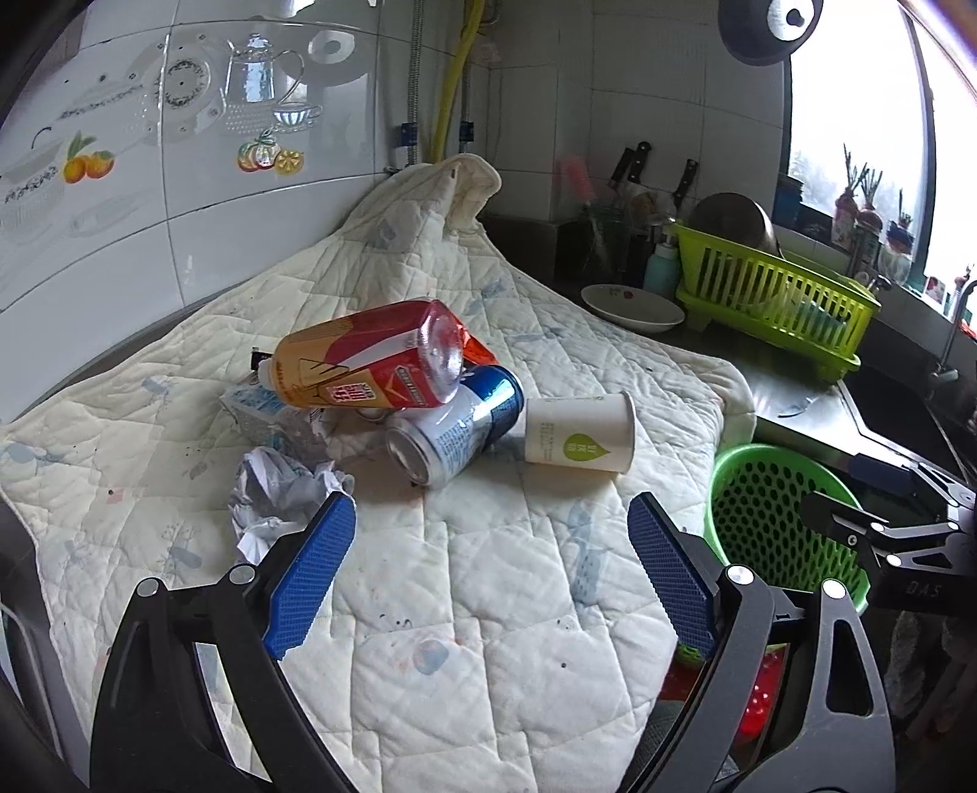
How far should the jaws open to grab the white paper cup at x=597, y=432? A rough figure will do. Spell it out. fifty-four millimetres
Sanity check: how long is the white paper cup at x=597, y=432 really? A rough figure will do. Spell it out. eighty-three millimetres
